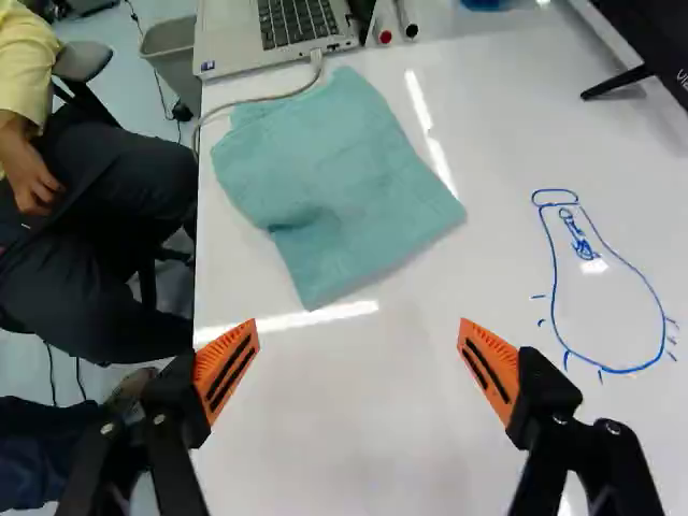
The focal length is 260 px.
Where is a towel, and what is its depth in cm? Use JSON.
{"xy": [339, 177], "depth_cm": 23.6}
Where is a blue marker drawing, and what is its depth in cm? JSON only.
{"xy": [607, 289], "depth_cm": 21.4}
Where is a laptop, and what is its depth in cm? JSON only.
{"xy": [280, 28], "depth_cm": 34.9}
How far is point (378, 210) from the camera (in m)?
0.229
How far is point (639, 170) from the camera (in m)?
0.251
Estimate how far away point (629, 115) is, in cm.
27.5
